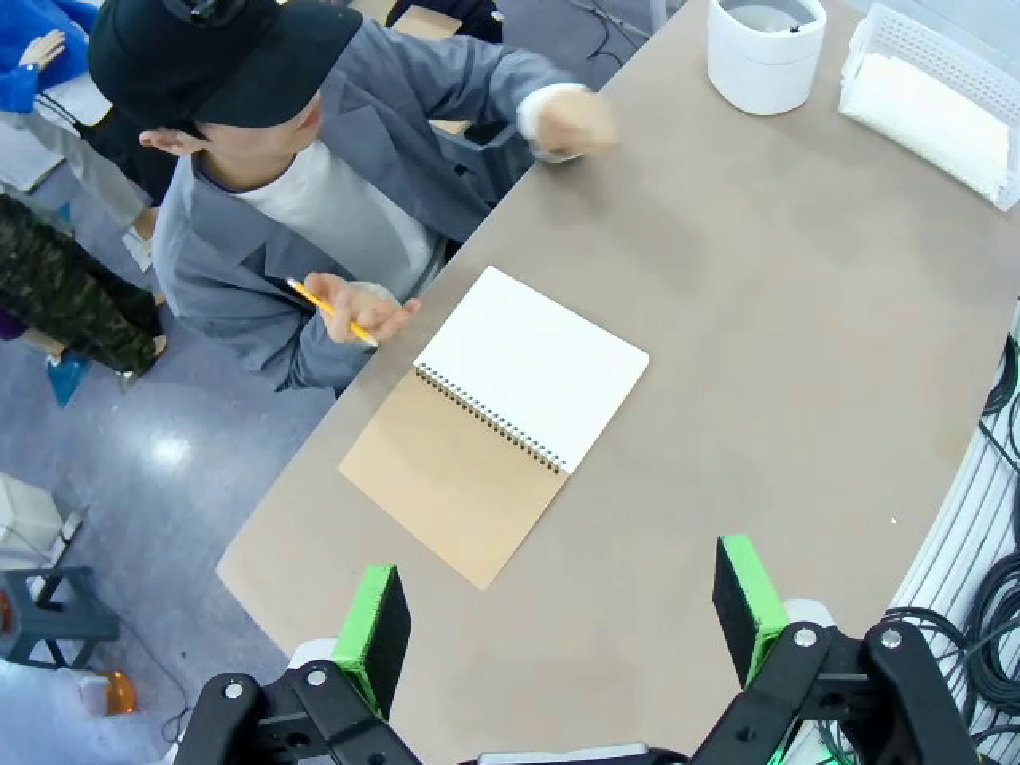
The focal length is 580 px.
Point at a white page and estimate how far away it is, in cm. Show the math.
Location: (536, 362)
Edges: (497, 412), (568, 310)
Size in the image = sqrt((568 - 497)^2 + (412 - 310)^2) = 124 px
Real size: about 13.0 cm
Depth = focal length * real size / size in the image = 580 * 13.0 / 124 = 60.8 cm
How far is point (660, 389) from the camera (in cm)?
55.6
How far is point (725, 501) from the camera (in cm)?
51.1
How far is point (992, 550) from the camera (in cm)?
53.7
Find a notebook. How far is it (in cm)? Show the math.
Location: (504, 402)
Edges: (409, 530), (571, 313)
Size in the image = sqrt((571 - 409)^2 + (530 - 313)^2) = 271 px
Real size: about 28.0 cm
Depth = focal length * real size / size in the image = 580 * 28.0 / 271 = 59.9 cm
